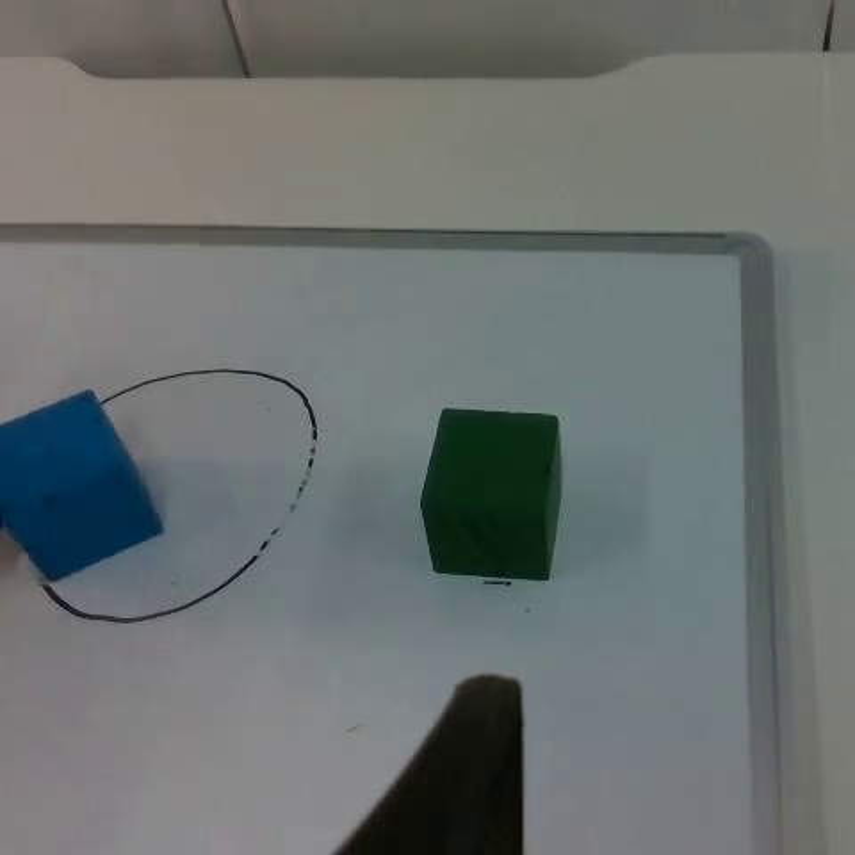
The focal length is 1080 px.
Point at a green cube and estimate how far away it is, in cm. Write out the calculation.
Position in the image: (492, 494)
Edge pixels: (485, 578), (496, 409)
Apparent span = sqrt((496 - 485)^2 + (578 - 409)^2) = 169 px
Real span ≈ 7.0 cm
Depth = focal length * real span / apparent span = 1080 * 7.0 / 169 = 44.7 cm
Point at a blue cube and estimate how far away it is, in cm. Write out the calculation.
Position in the image: (75, 485)
Edge pixels: (31, 414), (98, 560)
Apparent span = sqrt((98 - 31)^2 + (560 - 414)^2) = 161 px
Real span ≈ 6.6 cm
Depth = focal length * real span / apparent span = 1080 * 6.6 / 161 = 44.3 cm
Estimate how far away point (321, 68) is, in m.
0.756
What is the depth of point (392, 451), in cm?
49.7
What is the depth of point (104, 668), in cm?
43.1
